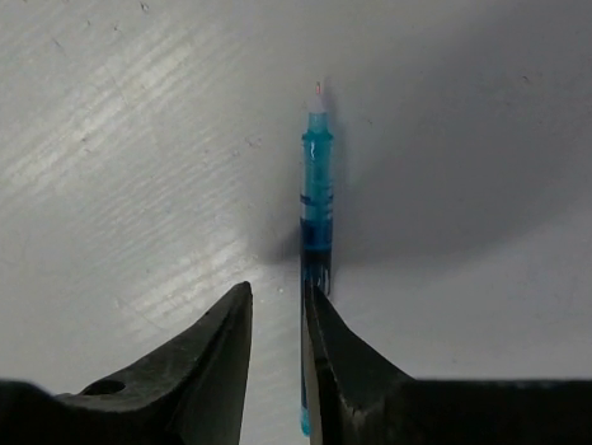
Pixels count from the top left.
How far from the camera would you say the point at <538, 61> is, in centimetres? 13.4
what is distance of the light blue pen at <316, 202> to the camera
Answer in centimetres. 14.7
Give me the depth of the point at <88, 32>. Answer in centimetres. 13.9
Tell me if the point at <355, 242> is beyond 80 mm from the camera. Yes.
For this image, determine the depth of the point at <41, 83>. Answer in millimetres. 146
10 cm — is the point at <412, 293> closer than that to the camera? No.
